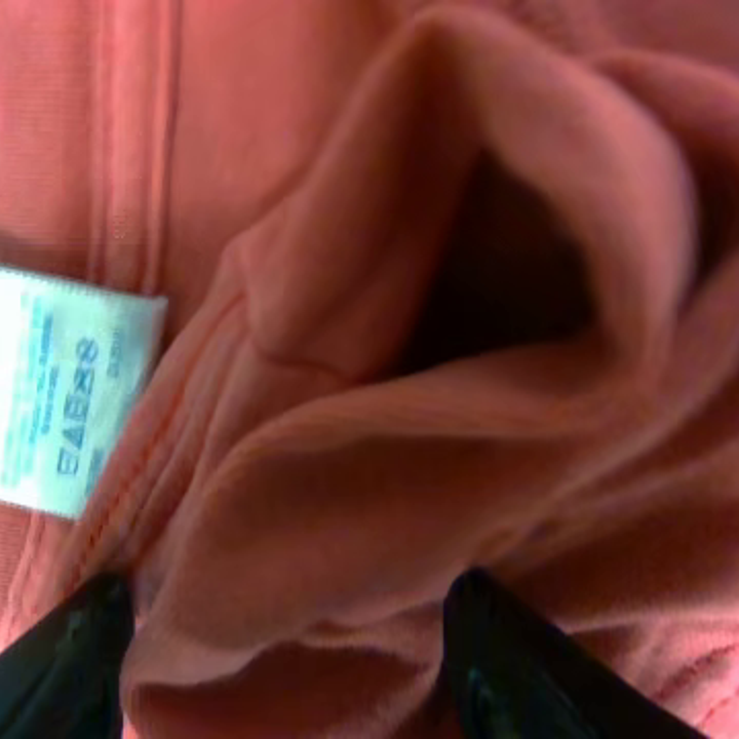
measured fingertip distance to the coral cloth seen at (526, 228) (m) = 0.062
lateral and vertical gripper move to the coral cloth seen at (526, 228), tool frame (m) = right: 0.032; up: 0.051
